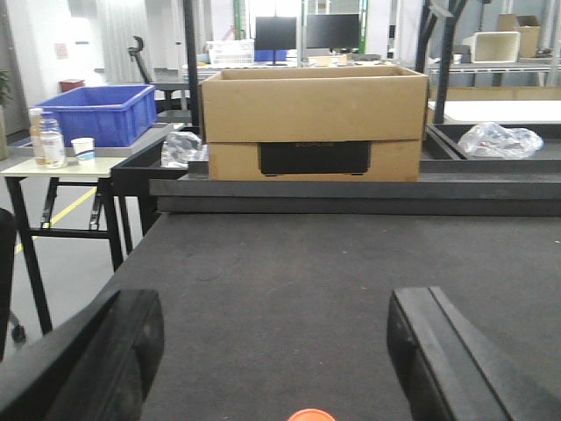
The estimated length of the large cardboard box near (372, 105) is 454 mm.
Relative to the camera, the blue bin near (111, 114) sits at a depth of 1494 mm.
